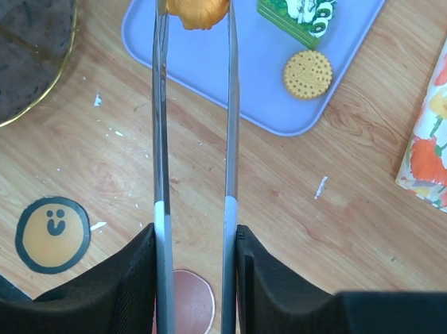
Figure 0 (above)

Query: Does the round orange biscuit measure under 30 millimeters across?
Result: no
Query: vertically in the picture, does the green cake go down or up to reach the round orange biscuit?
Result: down
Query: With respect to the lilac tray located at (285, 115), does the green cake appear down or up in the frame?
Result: up
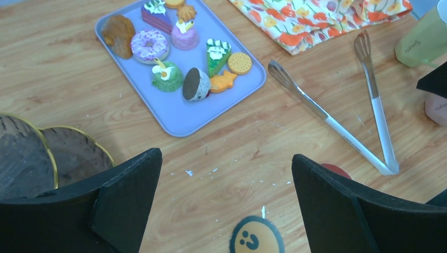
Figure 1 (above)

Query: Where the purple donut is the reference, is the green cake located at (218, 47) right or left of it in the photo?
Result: right
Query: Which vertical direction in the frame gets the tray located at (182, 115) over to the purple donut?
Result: up
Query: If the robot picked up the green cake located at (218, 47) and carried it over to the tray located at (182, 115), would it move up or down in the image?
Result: down
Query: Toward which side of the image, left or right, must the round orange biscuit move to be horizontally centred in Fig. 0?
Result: left
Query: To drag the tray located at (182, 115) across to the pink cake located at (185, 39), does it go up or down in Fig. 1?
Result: up
